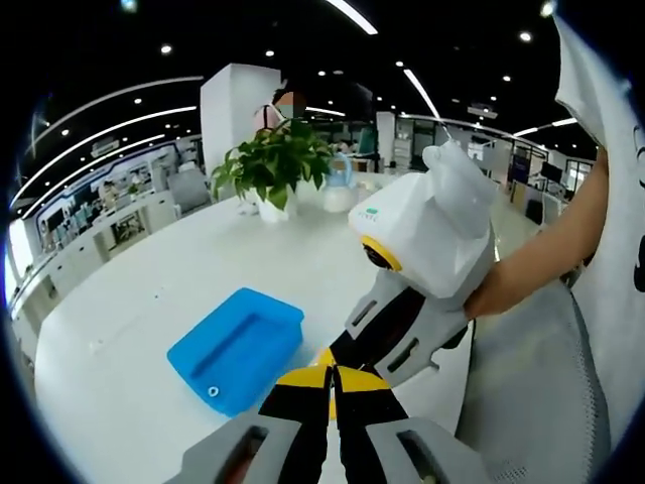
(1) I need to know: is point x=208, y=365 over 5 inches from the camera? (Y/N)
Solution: Y.
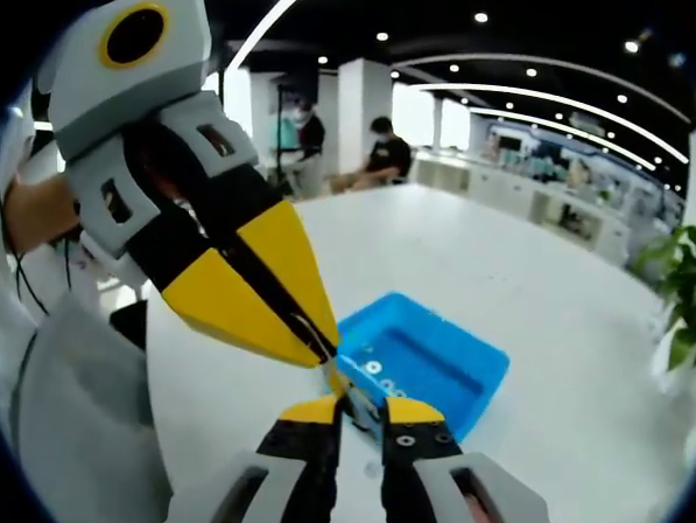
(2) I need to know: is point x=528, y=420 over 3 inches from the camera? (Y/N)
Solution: Y.
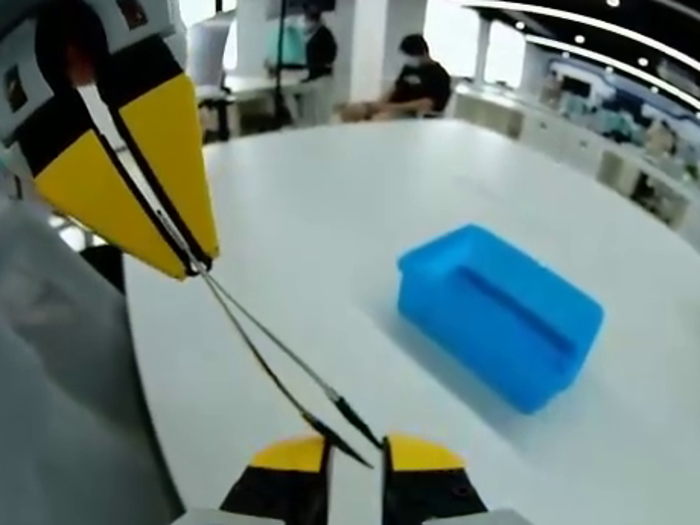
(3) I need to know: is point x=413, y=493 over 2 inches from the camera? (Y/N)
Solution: Y.
